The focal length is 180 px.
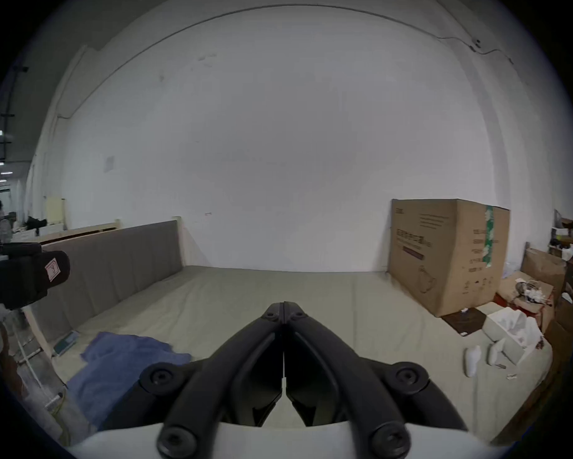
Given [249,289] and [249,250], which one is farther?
[249,250]

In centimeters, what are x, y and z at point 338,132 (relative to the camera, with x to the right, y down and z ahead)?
(34.4, -63.3, 101.7)

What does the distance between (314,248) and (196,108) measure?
4.519ft

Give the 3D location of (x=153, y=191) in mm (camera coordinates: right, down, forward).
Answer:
(-1077, -311, 1161)

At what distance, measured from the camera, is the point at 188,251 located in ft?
3.959

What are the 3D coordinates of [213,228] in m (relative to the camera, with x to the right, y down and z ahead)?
(-0.510, -0.008, 1.168)

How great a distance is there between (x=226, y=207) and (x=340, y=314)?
0.935 m

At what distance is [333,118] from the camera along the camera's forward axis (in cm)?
100.4

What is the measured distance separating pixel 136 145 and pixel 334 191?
1.753 m

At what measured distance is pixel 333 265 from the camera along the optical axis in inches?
44.75

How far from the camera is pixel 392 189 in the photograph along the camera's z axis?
1042 mm

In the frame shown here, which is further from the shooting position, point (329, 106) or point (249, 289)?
point (329, 106)

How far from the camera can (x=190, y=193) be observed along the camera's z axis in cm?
114.5

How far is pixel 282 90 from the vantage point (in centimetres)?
99.7

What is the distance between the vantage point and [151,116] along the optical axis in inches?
41.88

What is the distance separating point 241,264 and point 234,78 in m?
1.410

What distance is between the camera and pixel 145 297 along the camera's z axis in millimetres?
669

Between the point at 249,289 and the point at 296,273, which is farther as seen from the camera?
the point at 296,273

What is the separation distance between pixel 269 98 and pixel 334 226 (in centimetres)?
98.8

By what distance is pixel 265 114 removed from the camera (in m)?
1.033

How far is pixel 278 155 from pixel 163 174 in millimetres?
916
